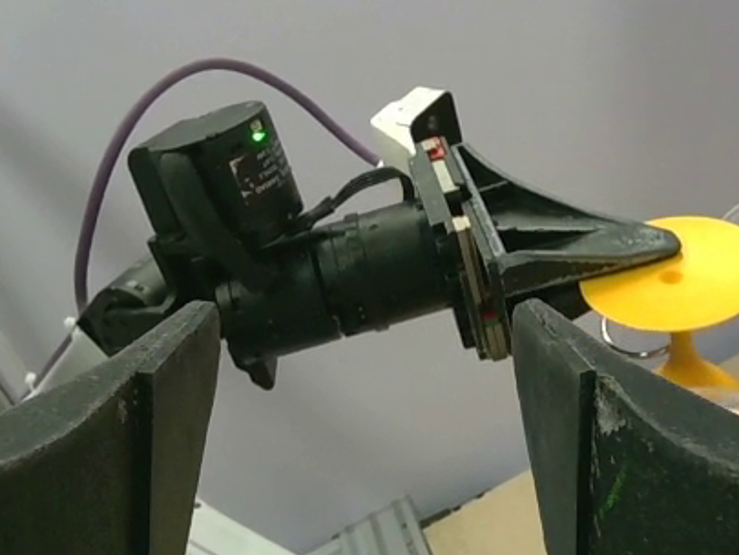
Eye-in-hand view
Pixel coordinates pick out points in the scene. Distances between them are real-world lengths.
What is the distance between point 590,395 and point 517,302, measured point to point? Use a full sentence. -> The actual distance between point 590,395 and point 517,302 is close to 21.6 cm.
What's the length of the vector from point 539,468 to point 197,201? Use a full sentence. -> The direct distance between point 539,468 and point 197,201 works out to 22.0 cm.
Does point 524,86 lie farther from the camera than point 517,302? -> yes
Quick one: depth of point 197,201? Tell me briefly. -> Along the camera's viewing axis, point 197,201 is 31.1 cm out.
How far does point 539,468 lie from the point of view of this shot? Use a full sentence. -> From where the picture was taken, point 539,468 is about 13.0 cm away.
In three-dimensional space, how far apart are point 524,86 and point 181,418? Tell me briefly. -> The distance from point 524,86 to point 181,418 is 66.1 cm.
